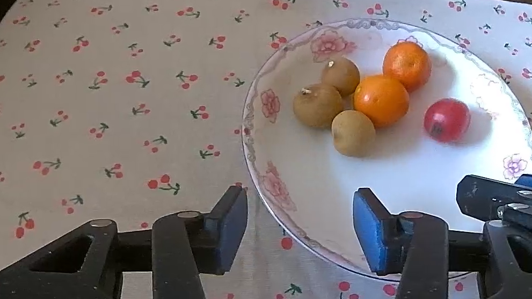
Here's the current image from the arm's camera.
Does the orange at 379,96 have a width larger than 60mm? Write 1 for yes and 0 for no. 0
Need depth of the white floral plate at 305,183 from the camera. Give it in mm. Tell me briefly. The estimated depth of the white floral plate at 305,183 from the camera is 228mm.
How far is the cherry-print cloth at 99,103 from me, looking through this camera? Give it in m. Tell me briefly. In this image, the depth of the cherry-print cloth at 99,103 is roughly 0.254m.
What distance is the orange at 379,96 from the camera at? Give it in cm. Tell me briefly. Seen from the camera, the orange at 379,96 lies at a depth of 24.1cm.
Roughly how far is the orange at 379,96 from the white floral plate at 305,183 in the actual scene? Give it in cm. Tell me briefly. The orange at 379,96 and the white floral plate at 305,183 are 6.9cm apart.
